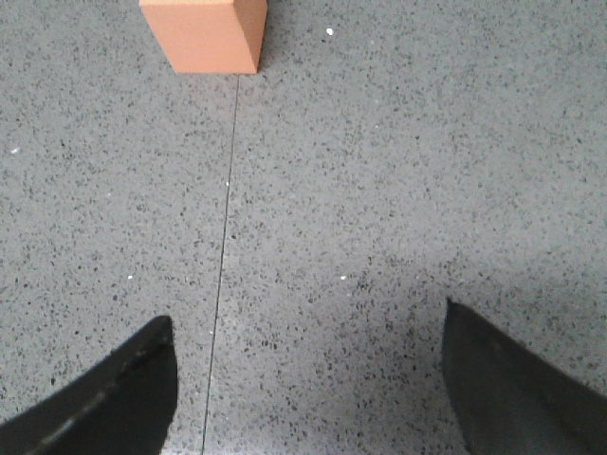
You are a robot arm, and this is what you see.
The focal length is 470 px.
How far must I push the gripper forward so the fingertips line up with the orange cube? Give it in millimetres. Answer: 226 mm
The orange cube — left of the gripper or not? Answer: Yes
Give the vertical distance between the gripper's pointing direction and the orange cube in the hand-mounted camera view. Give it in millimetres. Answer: 76 mm up
